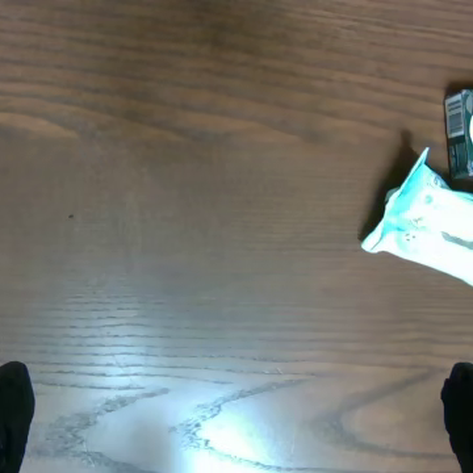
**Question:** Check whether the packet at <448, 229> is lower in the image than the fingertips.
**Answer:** No.

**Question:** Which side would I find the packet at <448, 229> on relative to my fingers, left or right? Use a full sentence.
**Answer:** The side of the gripper that the packet at <448, 229> is on is the right.

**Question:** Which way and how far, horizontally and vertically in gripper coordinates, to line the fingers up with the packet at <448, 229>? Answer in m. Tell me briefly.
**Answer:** You'd move 0.155 metres right and 0.058 metres down.

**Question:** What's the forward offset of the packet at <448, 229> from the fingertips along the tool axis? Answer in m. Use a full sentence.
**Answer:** Along where the gripper points, the separation between its tips and the packet at <448, 229> is 0.208 metres.

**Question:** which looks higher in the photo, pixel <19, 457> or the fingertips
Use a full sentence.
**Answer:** In the photo, the fingertips appear higher than pixel <19, 457>.

